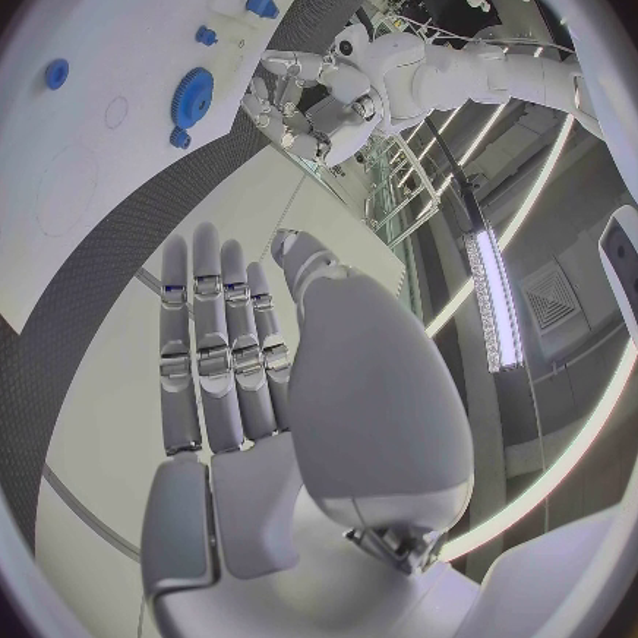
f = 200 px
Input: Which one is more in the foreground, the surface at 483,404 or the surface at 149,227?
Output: The surface at 149,227
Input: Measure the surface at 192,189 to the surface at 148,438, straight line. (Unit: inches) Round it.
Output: 39 inches
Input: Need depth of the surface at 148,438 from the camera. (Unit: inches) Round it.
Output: 28 inches
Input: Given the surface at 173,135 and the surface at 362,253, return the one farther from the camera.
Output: The surface at 362,253
